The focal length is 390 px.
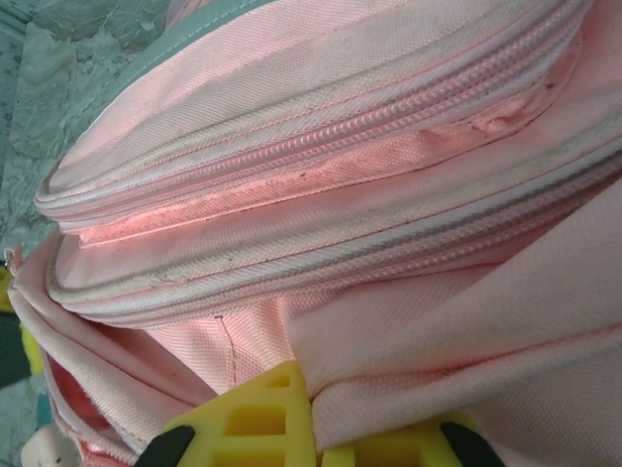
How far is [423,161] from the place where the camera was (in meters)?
0.087

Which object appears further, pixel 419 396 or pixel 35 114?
pixel 35 114

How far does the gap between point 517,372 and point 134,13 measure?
2.105 feet

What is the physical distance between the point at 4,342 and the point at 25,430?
459mm

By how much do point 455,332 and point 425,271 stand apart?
0.019 meters

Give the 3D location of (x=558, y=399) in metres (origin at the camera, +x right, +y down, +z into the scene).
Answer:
(0.048, 0.032, 0.074)

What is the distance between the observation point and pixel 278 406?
0.071 m

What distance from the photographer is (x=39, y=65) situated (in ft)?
2.117

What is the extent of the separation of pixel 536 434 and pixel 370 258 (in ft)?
0.156

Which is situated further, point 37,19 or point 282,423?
point 37,19

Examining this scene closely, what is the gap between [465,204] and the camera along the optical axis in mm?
77

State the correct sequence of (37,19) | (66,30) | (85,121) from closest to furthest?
(85,121) → (66,30) → (37,19)

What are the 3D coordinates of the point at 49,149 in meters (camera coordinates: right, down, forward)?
(-0.407, -0.131, 0.594)

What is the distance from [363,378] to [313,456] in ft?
0.058

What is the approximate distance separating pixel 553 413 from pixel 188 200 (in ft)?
0.330

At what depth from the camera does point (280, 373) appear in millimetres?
83

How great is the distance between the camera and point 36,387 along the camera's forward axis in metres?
0.522

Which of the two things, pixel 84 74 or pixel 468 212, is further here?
pixel 84 74

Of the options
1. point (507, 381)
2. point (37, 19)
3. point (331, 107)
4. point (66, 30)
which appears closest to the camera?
point (507, 381)

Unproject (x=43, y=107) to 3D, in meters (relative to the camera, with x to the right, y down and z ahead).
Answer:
(-0.435, -0.204, 0.620)

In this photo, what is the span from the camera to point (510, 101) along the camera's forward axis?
0.264 feet

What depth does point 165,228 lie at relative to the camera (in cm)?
11.7

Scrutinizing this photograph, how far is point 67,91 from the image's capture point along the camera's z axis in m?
0.590
